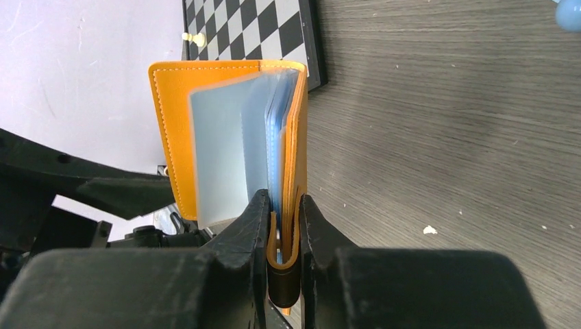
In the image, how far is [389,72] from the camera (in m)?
0.245

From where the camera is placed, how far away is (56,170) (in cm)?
18.1

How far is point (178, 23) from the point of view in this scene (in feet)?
2.135

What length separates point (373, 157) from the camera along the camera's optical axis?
0.259m

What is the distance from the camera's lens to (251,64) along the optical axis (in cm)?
16.0

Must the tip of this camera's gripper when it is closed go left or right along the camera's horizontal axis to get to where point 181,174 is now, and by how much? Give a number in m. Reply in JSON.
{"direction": "left", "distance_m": 0.064}

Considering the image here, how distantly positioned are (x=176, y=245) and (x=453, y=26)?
476 millimetres

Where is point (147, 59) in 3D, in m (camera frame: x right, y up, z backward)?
(-0.317, 0.231, -0.645)

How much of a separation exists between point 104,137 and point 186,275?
74.2cm

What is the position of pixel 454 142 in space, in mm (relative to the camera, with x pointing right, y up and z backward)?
(114, 16, -206)

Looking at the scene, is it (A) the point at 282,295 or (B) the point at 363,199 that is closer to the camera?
(A) the point at 282,295

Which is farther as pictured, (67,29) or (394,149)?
(67,29)

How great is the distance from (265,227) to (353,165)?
19.2cm

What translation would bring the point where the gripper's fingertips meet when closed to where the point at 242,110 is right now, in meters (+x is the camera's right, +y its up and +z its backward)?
(-0.023, 0.046, -0.009)

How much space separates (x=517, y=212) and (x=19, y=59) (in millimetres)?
748

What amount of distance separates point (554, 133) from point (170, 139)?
0.218 m

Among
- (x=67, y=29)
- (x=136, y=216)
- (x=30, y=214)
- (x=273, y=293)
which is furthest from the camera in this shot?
(x=67, y=29)

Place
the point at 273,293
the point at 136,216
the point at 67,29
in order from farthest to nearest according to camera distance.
the point at 67,29 → the point at 136,216 → the point at 273,293

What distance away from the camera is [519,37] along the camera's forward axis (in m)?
0.177

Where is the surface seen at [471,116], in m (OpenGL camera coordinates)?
(0.121, 0.033, -0.198)

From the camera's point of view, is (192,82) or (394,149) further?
(394,149)

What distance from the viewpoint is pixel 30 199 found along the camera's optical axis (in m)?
0.184

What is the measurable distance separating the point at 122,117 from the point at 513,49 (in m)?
0.706

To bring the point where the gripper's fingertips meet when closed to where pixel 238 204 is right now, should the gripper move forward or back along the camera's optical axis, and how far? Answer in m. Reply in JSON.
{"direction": "forward", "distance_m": 0.025}

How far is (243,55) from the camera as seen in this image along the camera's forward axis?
15.08 inches

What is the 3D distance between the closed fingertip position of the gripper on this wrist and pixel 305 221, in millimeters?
49

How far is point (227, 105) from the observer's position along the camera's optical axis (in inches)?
6.27
